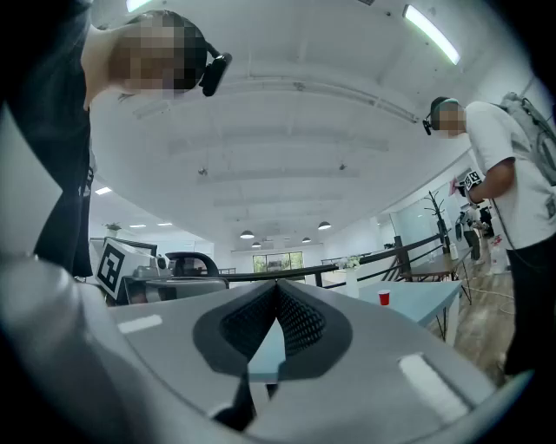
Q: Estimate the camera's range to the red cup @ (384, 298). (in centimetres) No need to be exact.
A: 56 centimetres.
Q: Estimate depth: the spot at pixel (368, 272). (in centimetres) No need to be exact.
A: 269 centimetres.
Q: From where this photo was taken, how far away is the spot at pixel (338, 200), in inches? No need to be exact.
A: 211 inches.
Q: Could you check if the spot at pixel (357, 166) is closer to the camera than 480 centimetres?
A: Yep.
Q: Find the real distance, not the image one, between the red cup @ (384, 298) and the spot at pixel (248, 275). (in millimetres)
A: 1102 millimetres.
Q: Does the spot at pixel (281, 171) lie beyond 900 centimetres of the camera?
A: Nope.
